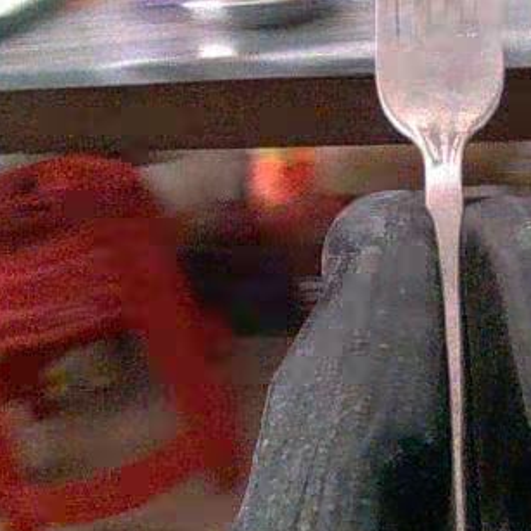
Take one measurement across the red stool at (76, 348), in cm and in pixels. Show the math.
Physical size ≈ 49.0 cm
Opposite edges: (8, 174), (138, 506)
Size in the image = √((138 − 8)² + (506 − 174)²) = 357 px
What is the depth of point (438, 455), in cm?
6.0
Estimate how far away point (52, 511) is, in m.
0.969
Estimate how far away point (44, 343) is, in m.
0.870
